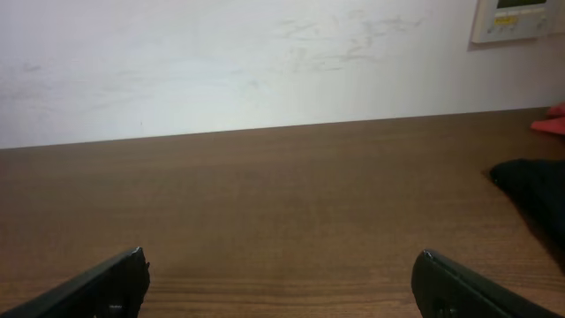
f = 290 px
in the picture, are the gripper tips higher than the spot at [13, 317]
Yes.
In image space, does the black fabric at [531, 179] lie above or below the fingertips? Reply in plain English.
In the photo, the black fabric at [531, 179] is above the fingertips.
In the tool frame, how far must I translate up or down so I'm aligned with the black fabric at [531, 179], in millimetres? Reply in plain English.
In the tool frame, the vertical correction needed to align with the black fabric at [531, 179] is 98 mm down.
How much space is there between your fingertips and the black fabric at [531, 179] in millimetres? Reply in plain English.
The Euclidean distance from the gripper fingertips to the black fabric is 399 mm.
